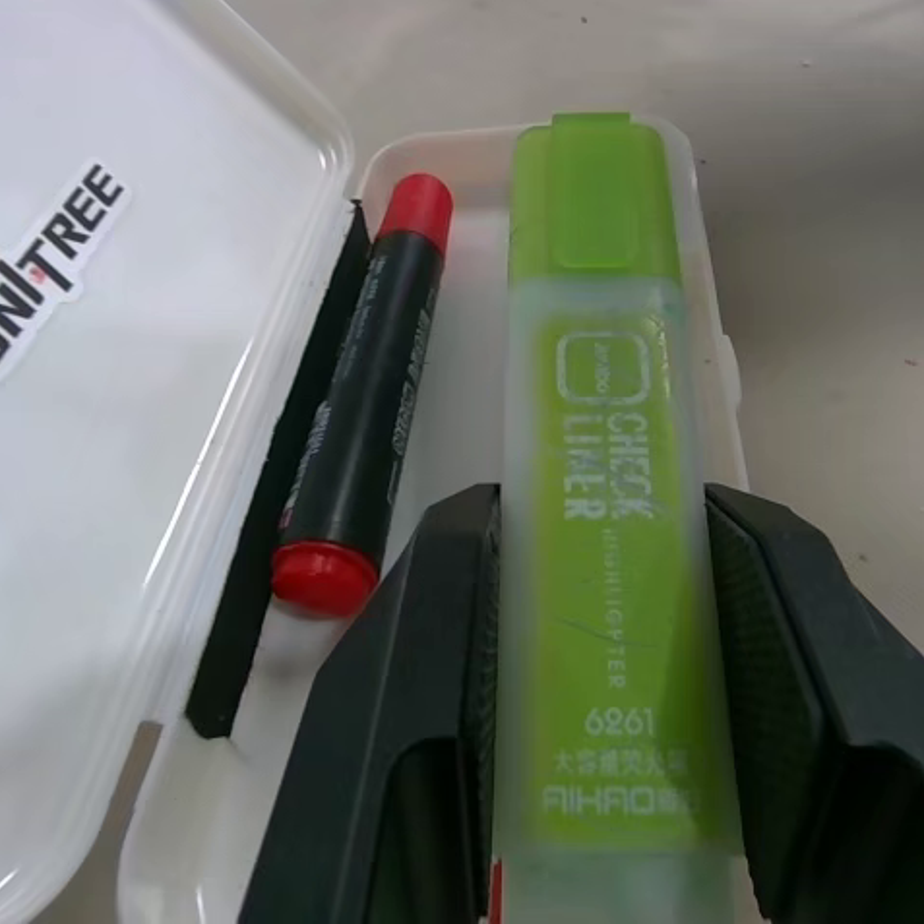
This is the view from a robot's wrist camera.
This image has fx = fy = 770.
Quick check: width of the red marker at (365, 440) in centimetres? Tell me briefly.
The red marker at (365, 440): about 1.6cm.
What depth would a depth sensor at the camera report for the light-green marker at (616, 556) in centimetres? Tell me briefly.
It's 8.2cm away.
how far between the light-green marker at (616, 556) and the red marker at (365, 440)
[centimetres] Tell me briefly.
Roughly 7.4cm.
